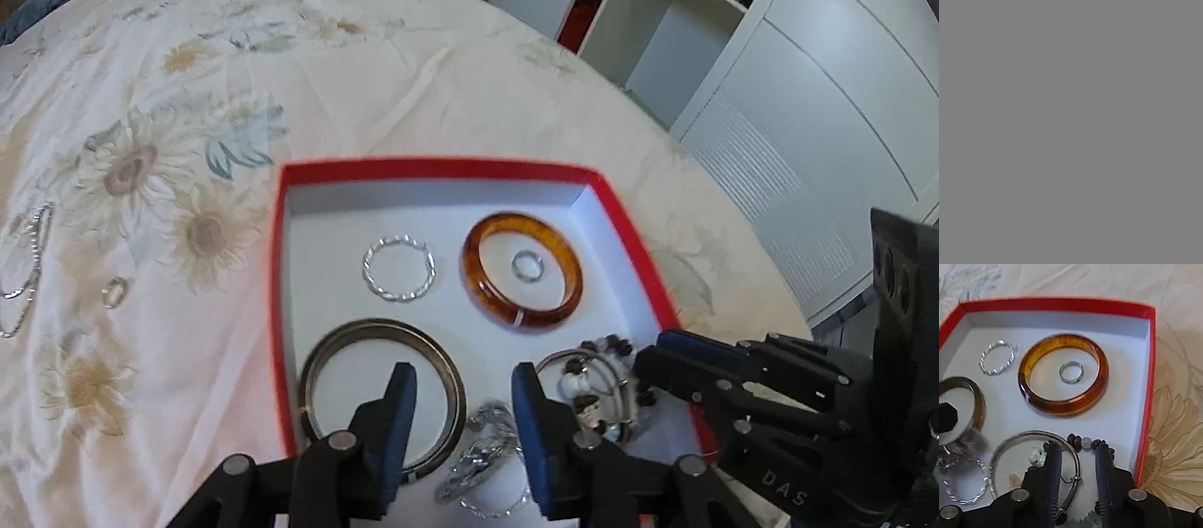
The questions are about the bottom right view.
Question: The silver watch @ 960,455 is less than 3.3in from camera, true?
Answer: nope

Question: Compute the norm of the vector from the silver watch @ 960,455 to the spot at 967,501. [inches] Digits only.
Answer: 1.5

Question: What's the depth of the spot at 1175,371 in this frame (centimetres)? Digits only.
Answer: 17.1

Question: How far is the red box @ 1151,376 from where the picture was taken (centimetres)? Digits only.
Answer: 13.9

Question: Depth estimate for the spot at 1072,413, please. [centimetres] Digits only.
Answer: 17.3

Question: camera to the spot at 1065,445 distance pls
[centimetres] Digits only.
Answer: 16.1

